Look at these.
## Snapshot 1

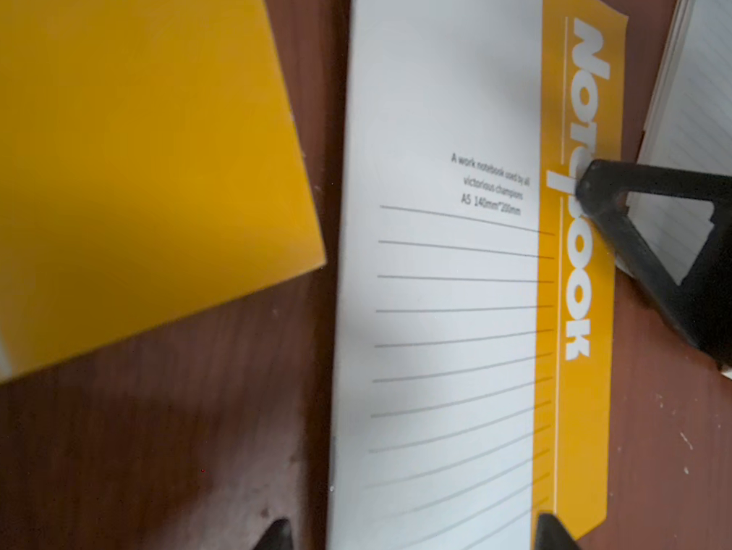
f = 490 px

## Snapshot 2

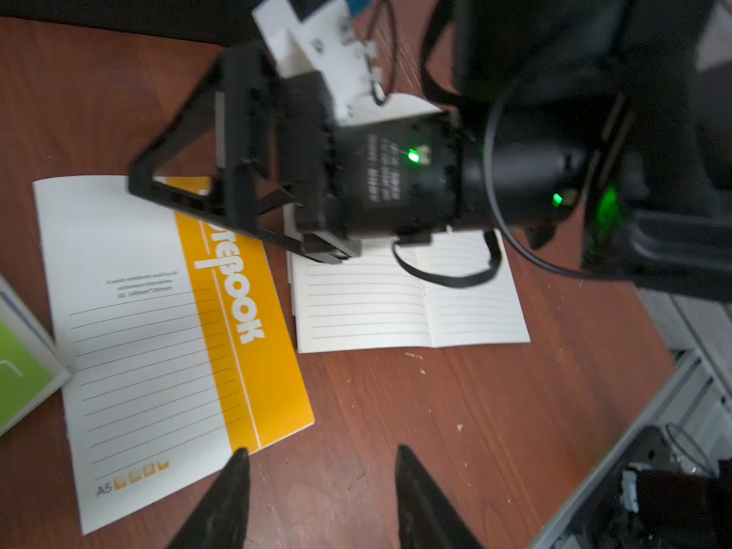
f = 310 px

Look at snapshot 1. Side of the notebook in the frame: right.
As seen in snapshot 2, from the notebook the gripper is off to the right.
